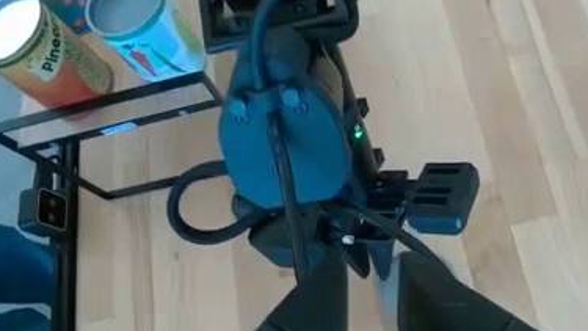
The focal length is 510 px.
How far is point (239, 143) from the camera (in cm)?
24.4
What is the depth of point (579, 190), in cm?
49.0
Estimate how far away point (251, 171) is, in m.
0.253
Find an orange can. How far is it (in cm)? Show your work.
Location: (19, 40)
Endpoints: (11, 84), (64, 25)
Apparent span = sqrt((64 - 11)^2 + (84 - 25)^2) = 79 px
Physical span: about 6.2 cm
Depth = focal length * physical span / apparent span = 510 * 6.2 / 79 = 40.0 cm
